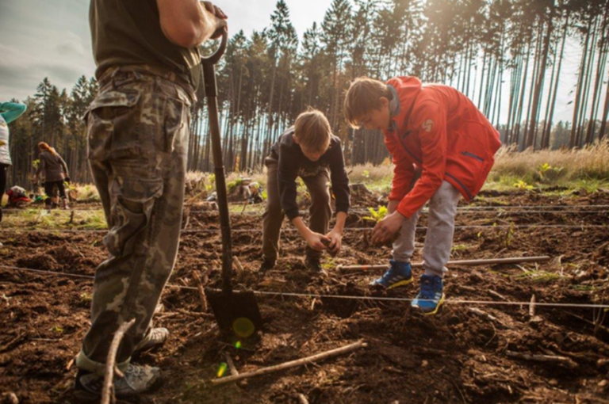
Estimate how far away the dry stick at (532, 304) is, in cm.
204.1
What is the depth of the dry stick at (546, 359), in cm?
157.3
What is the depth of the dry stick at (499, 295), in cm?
227.0
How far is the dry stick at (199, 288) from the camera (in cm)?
224.9
